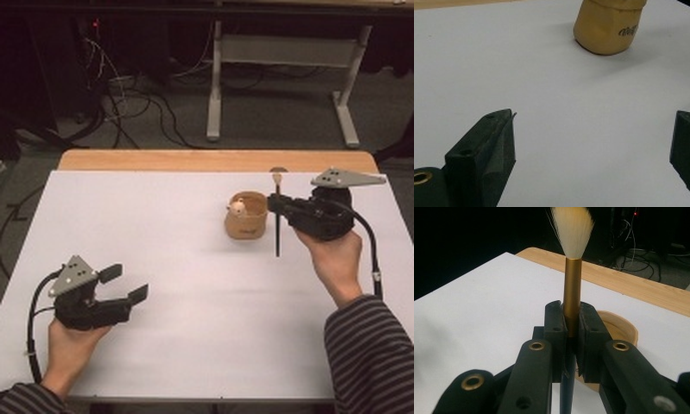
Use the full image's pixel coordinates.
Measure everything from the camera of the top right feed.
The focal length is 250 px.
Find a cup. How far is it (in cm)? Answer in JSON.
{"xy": [609, 22], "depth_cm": 29.1}
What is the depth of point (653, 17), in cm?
46.3
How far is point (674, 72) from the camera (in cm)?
32.3
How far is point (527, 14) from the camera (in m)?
0.38
